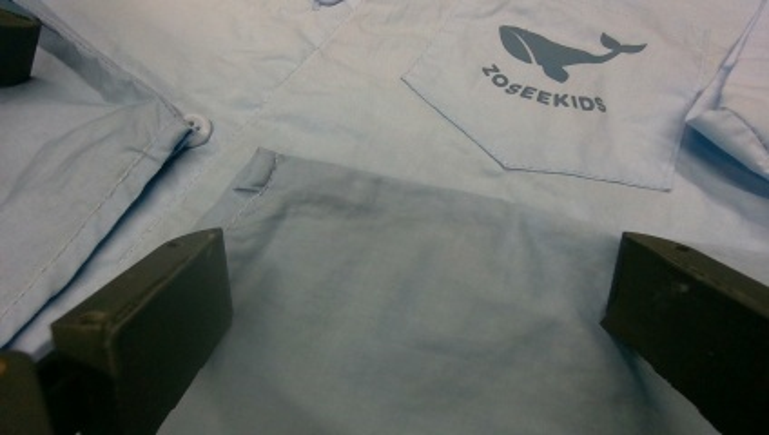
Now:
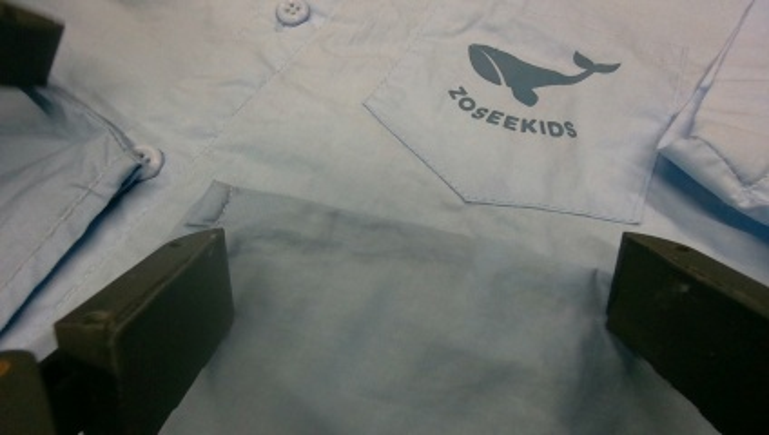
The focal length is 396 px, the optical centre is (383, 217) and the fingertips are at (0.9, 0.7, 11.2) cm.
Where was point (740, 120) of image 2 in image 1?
[765, 95]
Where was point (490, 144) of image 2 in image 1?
[525, 116]
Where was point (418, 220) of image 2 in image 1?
[459, 185]
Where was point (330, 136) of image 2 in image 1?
[372, 107]
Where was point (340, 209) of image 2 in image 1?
[383, 176]
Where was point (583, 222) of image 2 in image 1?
[617, 188]
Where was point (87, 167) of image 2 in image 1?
[142, 131]
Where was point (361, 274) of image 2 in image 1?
[405, 237]
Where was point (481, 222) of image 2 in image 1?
[520, 187]
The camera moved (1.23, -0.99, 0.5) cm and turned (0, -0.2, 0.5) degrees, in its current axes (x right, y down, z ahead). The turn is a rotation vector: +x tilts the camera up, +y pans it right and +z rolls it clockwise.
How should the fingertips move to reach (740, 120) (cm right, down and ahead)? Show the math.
Match in image 1: (765, 95)
Lens distortion: small
Corrected for the turn = (765, 95) rotated by (0, 0.2, -0.5) degrees = (767, 91)
Shift in y = 91 - 120 = -29 px
Pixels from centre = 91 - 217 = -126 px
Depth = (focal length * move down - pixels from centre * move ahead) / shift = (396 * (-0.99) - (-126) * 0.5) / (-29) = (-392.04 - (-63)) / (-29) = -329.04 / (-29) = 11.3 cm
Right of the camera = (x - centre x) * depth / focal length = (740 - 383) * 11.3 / 396 = 10.2 cm
Down from the camera = (y - centre y) * depth / focal length = (120 - 217) * 11.3 / 396 = -2.8 cm
Offset = (right, down, depth) - fingertips = (10.2, -2.8, 11.3) - (0.9, 0.7, 11.2) = (9.3, -3.5, 0.1) cm
If I closed now, would that point be between the fingertips? no
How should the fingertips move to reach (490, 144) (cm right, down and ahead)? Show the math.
Match in image 1: (525, 116)
Lens distortion: small
Corrected for the turn = (525, 116) rotated by (0, 0.2, -0.5) degrees = (526, 115)
Shift in x = 526 - 490 = 36 px
Pixels from centre = 526 - 383 = 143 px
Depth = (focal length * move right - pixels from centre * move ahead) / shift = (396 * 1.23 - 143 * 0.5) / 36 = (487.08 - 71.5) / 36 = 415.58 / 36 = 11.5 cm
Right of the camera = (x - centre x) * depth / focal length = (490 - 383) * 11.5 / 396 = 3.1 cm
Down from the camera = (y - centre y) * depth / focal length = (144 - 217) * 11.5 / 396 = -2.1 cm
Offset = (right, down, depth) - fingertips = (3.1, -2.1, 11.5) - (0.9, 0.7, 11.2) = (2.2, -2.8, 0.3) cm
If I closed now, would that point be between the fingertips? no
